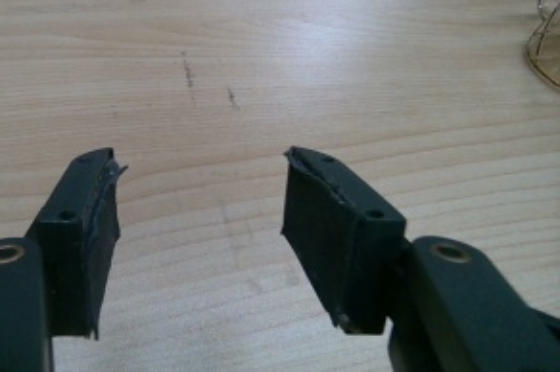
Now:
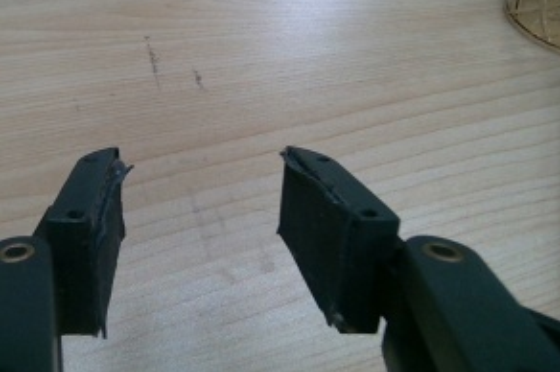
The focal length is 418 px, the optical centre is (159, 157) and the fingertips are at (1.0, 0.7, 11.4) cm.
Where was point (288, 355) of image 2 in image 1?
[311, 367]
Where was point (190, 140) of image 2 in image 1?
[222, 154]
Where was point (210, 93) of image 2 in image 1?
[242, 111]
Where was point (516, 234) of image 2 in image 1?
[532, 270]
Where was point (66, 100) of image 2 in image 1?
[104, 106]
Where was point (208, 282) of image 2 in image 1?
[235, 291]
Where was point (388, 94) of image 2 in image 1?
[411, 126]
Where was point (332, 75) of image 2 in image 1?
[359, 104]
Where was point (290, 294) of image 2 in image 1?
[314, 308]
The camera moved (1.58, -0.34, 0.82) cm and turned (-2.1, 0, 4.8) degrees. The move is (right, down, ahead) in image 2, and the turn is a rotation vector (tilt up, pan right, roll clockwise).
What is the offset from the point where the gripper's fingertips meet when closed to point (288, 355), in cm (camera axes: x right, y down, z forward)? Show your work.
In image 1: (311, 367)
Lens distortion: small
With the camera's turn undone = (311, 367) rotated by (2.1, 0, -4.8) degrees = (325, 335)
Shift in x = 325 - 288 = 37 px
Pixels from centre = 325 - 159 = 166 px
Depth = (focal length * move right - pixels from centre * move ahead) / shift = (418 * 1.58 - 166 * 0.82) / 37 = (660.44 - 136.12) / 37 = 524.32 / 37 = 14.2 cm
Right of the camera = (x - centre x) * depth / focal length = (288 - 159) * 14.2 / 418 = 4.4 cm
Down from the camera = (y - centre y) * depth / focal length = (355 - 157) * 14.2 / 418 = 6.7 cm
From the fingertips = (right, down, depth) - fingertips = (4.4, 6.7, 14.2) - (1.0, 0.7, 11.4) = (3.4, 6.0, 2.8) cm
Between the fingers? no
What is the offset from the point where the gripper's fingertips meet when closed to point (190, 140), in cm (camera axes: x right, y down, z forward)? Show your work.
In image 1: (222, 154)
Lens distortion: small
With the camera's turn undone = (222, 154) rotated by (2.1, 0, -4.8) degrees = (221, 133)
Shift in x = 221 - 190 = 31 px
Pixels from centre = 221 - 159 = 62 px
Depth = (focal length * move right - pixels from centre * move ahead) / shift = (418 * 1.58 - 62 * 0.82) / 31 = (660.44 - 50.84) / 31 = 609.6 / 31 = 19.7 cm
Right of the camera = (x - centre x) * depth / focal length = (190 - 159) * 19.7 / 418 = 1.5 cm
Down from the camera = (y - centre y) * depth / focal length = (140 - 157) * 19.7 / 418 = -0.8 cm
From the fingertips = (right, down, depth) - fingertips = (1.5, -0.8, 19.7) - (1.0, 0.7, 11.4) = (0.5, -1.5, 8.3) cm
Between the fingers? no
